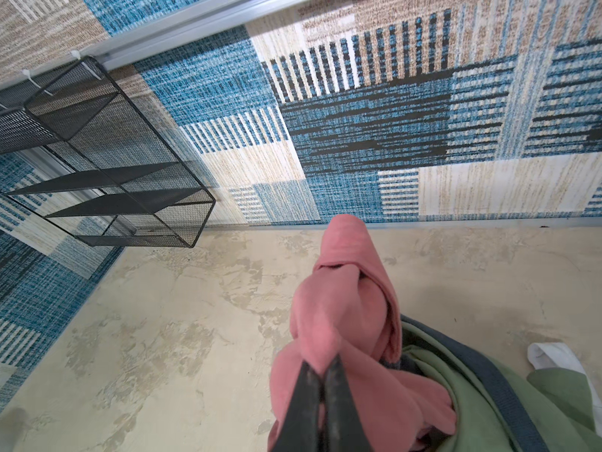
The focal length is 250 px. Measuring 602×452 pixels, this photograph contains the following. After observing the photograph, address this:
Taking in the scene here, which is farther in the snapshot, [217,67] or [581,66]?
[217,67]

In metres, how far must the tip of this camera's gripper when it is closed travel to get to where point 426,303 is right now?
0.35

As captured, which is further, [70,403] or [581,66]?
[70,403]

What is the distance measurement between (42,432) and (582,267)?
92.2 cm

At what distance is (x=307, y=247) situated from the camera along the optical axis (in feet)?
1.76

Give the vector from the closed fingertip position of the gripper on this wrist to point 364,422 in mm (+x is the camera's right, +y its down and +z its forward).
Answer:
(14, 11, -13)

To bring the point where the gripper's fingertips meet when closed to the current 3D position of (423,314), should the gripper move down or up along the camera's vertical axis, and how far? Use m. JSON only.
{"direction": "down", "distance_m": 0.077}

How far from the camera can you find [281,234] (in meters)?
0.58

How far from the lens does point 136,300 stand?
622mm

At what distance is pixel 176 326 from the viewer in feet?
1.75

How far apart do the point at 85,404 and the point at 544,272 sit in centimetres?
80.1

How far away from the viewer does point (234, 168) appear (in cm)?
54.3

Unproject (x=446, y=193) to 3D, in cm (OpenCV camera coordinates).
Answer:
(26.5, -5.5, 44.0)

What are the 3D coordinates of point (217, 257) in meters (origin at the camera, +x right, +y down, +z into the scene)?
(-0.194, 0.069, 0.615)

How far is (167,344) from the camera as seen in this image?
51.2 cm

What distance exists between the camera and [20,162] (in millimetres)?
644

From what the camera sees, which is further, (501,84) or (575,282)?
(575,282)

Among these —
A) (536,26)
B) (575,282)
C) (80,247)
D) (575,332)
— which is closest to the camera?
(536,26)

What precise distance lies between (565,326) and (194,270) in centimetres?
66.6

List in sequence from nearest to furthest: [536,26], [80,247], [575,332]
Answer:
[536,26]
[575,332]
[80,247]

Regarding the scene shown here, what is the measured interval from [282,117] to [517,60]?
12.70 inches

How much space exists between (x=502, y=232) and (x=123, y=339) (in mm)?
754

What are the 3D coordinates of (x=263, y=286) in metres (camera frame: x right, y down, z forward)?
(-0.073, 0.112, 0.514)

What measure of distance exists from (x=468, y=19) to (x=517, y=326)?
365 mm

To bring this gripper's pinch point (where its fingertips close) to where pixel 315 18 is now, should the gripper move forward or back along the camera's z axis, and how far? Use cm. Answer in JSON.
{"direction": "forward", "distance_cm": 21.5}

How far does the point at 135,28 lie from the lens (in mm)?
346

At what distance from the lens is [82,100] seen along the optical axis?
46.0 centimetres
